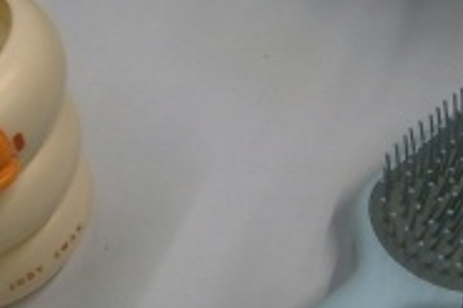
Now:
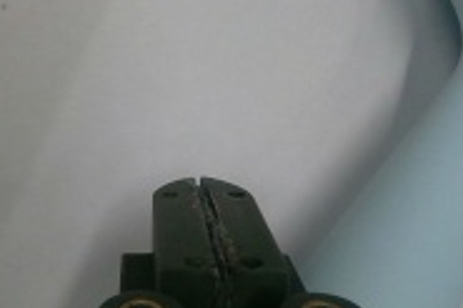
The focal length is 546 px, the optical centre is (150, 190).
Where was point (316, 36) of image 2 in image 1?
[291, 277]
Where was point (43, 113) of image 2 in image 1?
out of view
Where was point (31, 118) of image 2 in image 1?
out of view
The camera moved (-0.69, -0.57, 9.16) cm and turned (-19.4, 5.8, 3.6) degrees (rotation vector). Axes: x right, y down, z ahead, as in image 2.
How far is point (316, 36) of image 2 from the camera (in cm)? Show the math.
Match in image 1: (291, 277)
Lens distortion: small
Without the rotation = (291, 277) rotated by (19.4, -5.8, -3.6) degrees = (233, 83)
Shift in x = 233 - 316 = -83 px
Pixels from centre = 233 - 150 = 83 px
Depth = (focal length × move right - pixels from centre × move ahead) / shift = (546 × (-0.69) - 83 × 9.16) / (-83) = (-376.74 - 760.28) / (-83) = -1137.02 / (-83) = 13.7 cm
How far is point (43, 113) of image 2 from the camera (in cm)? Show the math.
Match in image 1: out of view, so can't triangulate
Depth ≈ 12.7 cm
